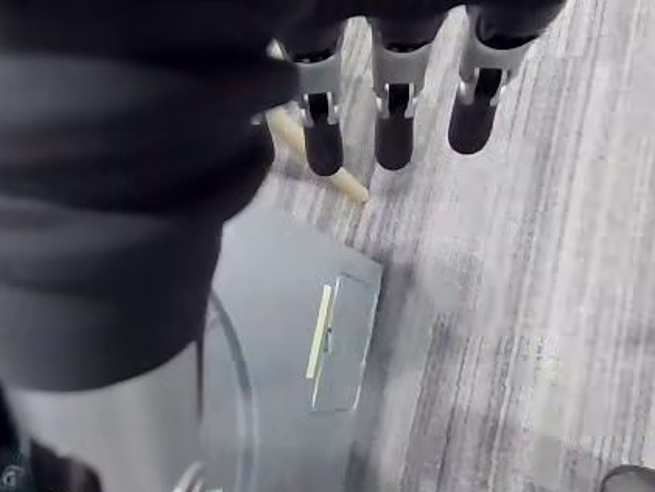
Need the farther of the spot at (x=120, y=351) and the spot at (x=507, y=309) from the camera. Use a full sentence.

For the spot at (x=120, y=351) versus the spot at (x=507, y=309), the deeper object is the spot at (x=507, y=309).

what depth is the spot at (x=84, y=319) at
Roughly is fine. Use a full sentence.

The spot at (x=84, y=319) sits 0.06 m from the camera.

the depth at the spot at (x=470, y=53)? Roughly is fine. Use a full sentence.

The spot at (x=470, y=53) is at a depth of 0.14 m.

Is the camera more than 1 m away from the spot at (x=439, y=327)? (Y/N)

N.

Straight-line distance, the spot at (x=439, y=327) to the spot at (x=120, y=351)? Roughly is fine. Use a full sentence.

A string stretched from the spot at (x=439, y=327) to the spot at (x=120, y=351) would measure 0.52 m.

